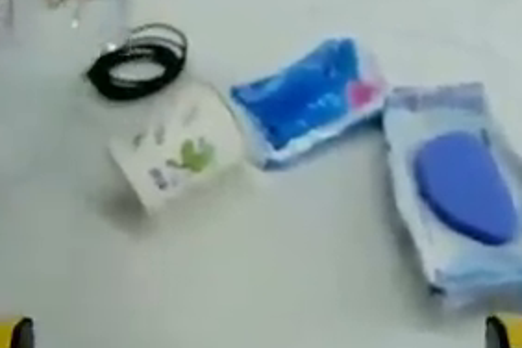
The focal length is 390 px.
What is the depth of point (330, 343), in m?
0.188
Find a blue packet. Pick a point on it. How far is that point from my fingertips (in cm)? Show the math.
Where the fingertips would meet: at (289, 312), depth ≈ 12.8 cm
Blue packet: at (328, 93), depth ≈ 33.1 cm
Ahead = object depth - fingertip depth = 33.1 - 12.8 = 20.3 cm
Right of the fingertips ≈ 5.1 cm
Down from the fingertips ≈ -10.6 cm
Distance = sqrt(ahead^2 + right^2 + down^2) = sqrt(20.3^2 + 5.1^2 + (-10.6)^2) = 23.5 cm
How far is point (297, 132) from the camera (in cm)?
30.6
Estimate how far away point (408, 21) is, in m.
0.498
